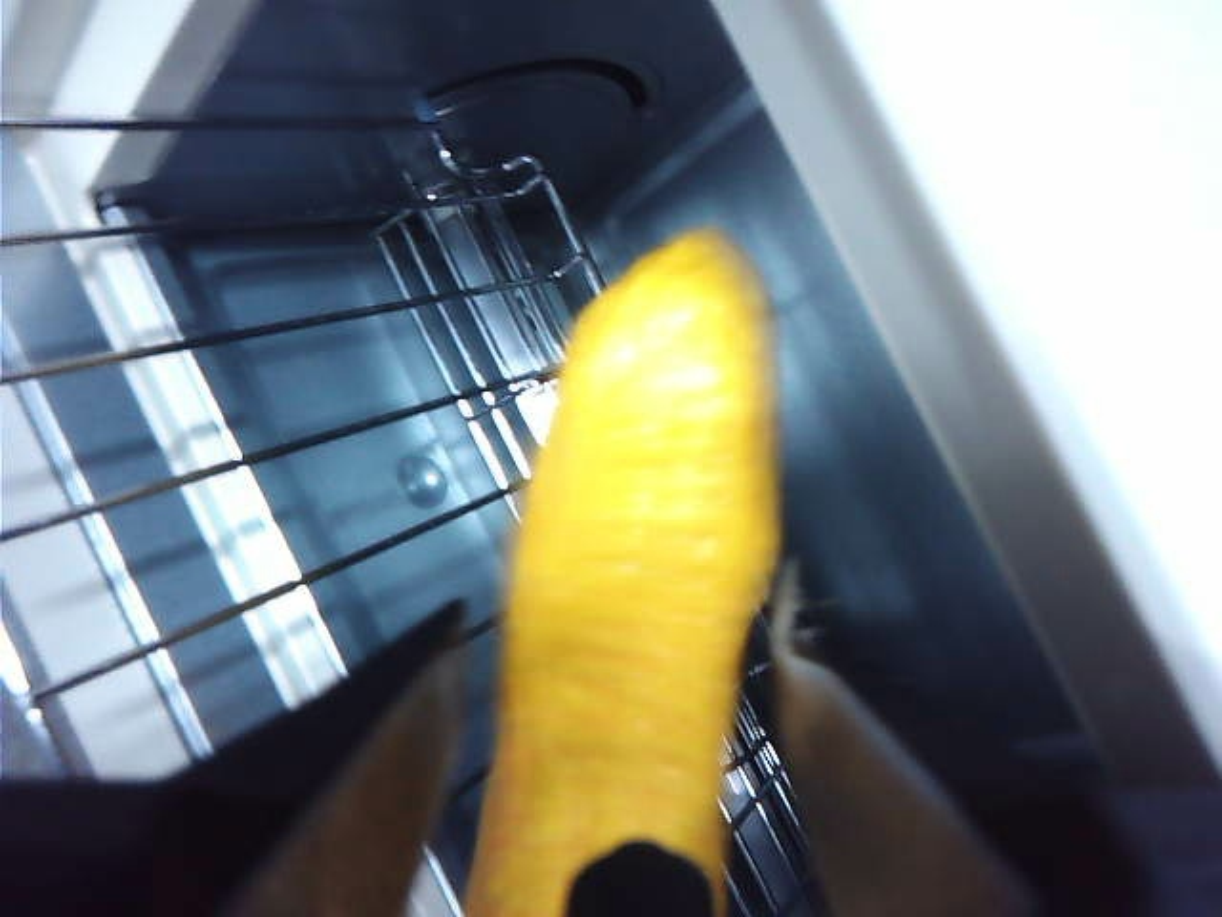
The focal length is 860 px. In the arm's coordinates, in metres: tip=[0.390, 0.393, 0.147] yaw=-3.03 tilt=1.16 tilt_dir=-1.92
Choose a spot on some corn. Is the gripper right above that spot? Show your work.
Corn: pixel (640, 633)
Spot straight below the gripper: (625, 622)
Offset right in the image ≈ -0.010 m
Offset up in the image ≈ -0.008 m
Image right, in the arm's axes = (cos(yaw), sin(yaw)) = (cos(-3.03), sin(-3.03)) = (-0.994, -0.111)
Image up, in the arm's axes = (-sin(yaw), cos(yaw)) = (0.111, -0.994)
Move = offset right × image right + offset up × image up = -0.010 × (-0.994, -0.111) + (-0.008) × (0.111, -0.994) = (0.009, 0.009) m
Goal = tip + move = (0.390, 0.393) + (0.009, 0.009) = (0.399, 0.402) m
Distance to move = √(0.009² + 0.009²) = 0.013 m
Lined up (within 0.02 m)? 0.013 < 0.02, so yes
